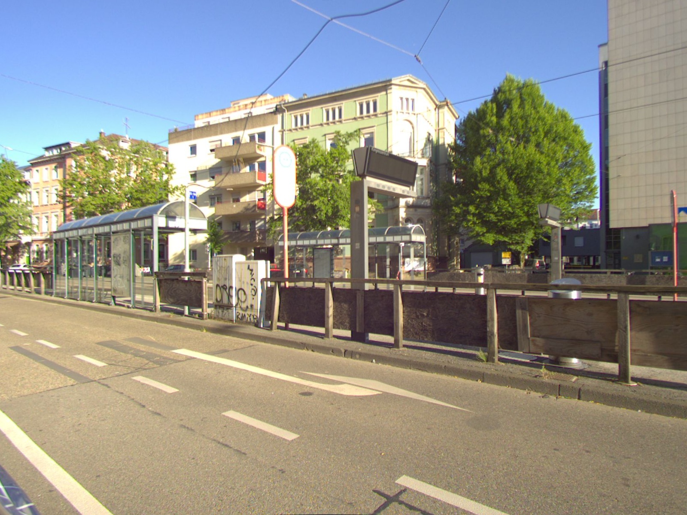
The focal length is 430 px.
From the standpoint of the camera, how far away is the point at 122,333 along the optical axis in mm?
8819

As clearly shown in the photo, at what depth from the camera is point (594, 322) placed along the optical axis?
491cm

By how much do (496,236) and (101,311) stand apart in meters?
26.1

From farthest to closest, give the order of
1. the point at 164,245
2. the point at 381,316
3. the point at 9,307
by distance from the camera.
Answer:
the point at 164,245 → the point at 9,307 → the point at 381,316

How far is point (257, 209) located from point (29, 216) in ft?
115

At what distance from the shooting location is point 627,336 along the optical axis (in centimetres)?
462

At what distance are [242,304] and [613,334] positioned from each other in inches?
260

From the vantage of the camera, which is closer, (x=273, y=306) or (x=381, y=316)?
(x=381, y=316)

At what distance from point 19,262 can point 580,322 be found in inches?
2933

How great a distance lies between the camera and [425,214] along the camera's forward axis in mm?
35149

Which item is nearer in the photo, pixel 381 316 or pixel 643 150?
pixel 381 316

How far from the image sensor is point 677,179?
31.8m

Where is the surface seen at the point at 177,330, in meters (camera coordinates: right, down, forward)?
(-3.61, 1.54, 9.20)

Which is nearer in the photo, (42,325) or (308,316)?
(308,316)

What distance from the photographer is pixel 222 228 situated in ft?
143

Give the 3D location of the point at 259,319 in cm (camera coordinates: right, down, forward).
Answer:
(-171, 122, 865)

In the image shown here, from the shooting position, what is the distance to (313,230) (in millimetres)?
32813

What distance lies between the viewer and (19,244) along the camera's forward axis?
60645 millimetres

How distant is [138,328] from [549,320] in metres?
8.37

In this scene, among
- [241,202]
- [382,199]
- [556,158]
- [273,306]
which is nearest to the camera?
[273,306]

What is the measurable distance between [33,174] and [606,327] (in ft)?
240

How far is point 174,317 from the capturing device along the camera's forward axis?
10.3 meters

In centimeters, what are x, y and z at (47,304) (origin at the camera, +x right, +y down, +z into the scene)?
(-1085, 166, 1534)
